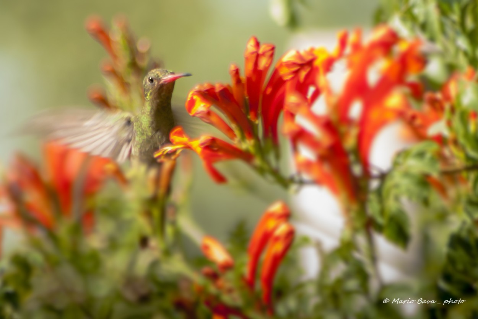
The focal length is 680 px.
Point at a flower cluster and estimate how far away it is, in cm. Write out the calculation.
Position in the image: (301, 116)
Endpoints: (156, 154), (422, 70)
Size in the image = √((422 - 156)² + (154 - 70)²) = 279 px
Actual size ≈ 17.2 cm
Depth = focal length · actual size / size in the image = 680 · 17.2 / 279 = 41.9 cm
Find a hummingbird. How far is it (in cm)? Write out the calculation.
Position in the image: (118, 124)
Endpoints: (26, 129), (171, 112)
Size in the image = √((171 - 26)² + (129 - 112)²) = 146 px
Actual size ≈ 7.6 cm
Depth = focal length · actual size / size in the image = 680 · 7.6 / 146 = 35.4 cm
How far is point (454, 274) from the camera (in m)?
0.435
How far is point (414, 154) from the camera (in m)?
0.430
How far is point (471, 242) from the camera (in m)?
0.435
